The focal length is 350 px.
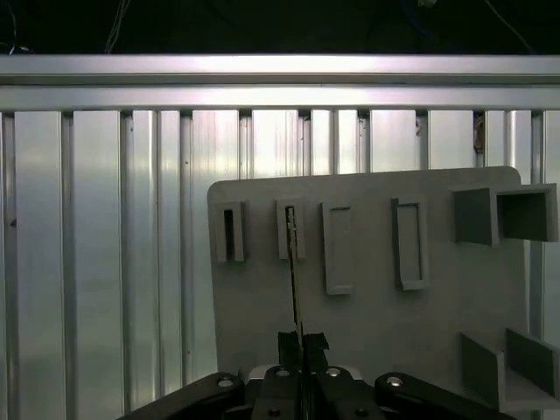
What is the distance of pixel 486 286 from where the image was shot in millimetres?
227

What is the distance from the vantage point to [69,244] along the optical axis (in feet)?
0.77

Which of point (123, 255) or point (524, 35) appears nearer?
point (123, 255)

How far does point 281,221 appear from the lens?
0.716 ft

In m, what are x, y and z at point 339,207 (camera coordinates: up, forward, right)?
(0.004, 0.214, 0.037)

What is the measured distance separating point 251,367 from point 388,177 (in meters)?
0.15

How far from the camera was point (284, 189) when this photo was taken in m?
0.22

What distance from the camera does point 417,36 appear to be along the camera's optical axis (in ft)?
3.48

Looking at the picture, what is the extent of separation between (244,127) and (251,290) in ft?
0.36

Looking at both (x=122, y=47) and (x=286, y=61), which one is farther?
(x=122, y=47)

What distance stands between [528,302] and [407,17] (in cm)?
108.2

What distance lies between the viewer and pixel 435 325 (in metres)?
0.23

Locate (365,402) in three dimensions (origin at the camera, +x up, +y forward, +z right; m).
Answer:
(-0.051, 0.093, 0.023)

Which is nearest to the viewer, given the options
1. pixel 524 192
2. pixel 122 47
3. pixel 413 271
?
pixel 524 192

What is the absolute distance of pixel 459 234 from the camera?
0.22 m

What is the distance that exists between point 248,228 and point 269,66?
10.9 cm

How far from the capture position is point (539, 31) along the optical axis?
3.529ft
